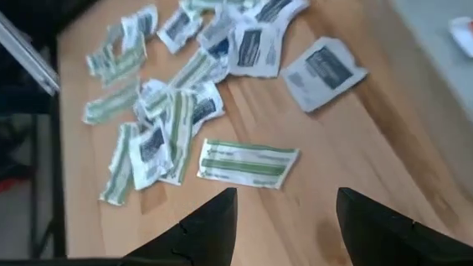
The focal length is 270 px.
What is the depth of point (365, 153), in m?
0.18
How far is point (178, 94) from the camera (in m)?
0.25
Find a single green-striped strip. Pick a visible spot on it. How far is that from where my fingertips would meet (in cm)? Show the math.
Where the fingertips would meet: pixel (291, 197), depth ≈ 10.9 cm
Single green-striped strip: pixel (247, 166), depth ≈ 21.6 cm
Ahead = object depth - fingertip depth = 21.6 - 10.9 = 10.7 cm
Right of the fingertips ≈ -2.5 cm
Down from the fingertips ≈ -0.6 cm
Distance = √(ahead² + right² + down²) = √(10.7² + (-2.5)² + (-0.6)²) = 11.0 cm
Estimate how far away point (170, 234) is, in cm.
6.7
